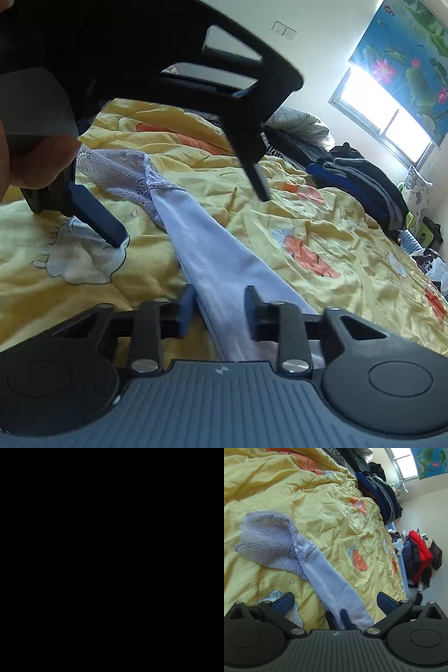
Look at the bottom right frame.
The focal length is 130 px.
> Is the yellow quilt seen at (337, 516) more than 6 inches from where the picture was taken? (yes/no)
Yes.
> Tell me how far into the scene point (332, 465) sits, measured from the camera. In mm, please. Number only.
339
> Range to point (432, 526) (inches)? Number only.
74.1
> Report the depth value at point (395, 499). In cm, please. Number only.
55.5
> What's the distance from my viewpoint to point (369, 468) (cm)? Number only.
63.7
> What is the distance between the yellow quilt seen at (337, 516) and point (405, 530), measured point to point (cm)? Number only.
244.4
